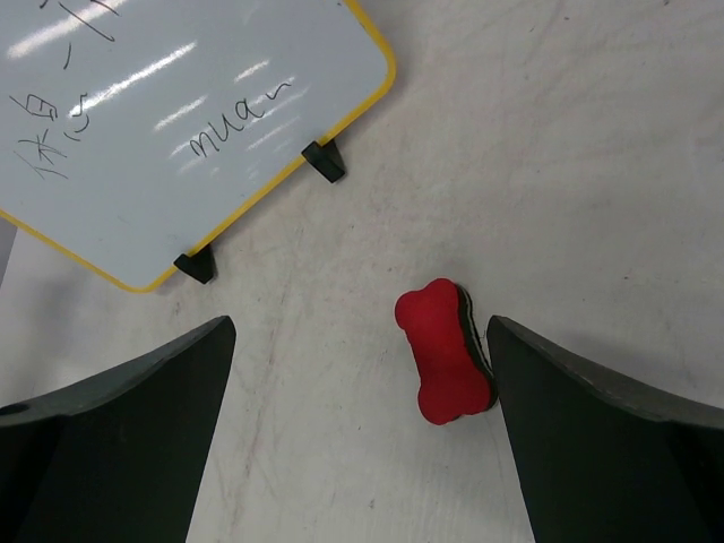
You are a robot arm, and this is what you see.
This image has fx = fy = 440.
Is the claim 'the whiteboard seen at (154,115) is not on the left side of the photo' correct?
no
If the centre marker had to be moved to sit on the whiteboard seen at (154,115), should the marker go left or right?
left
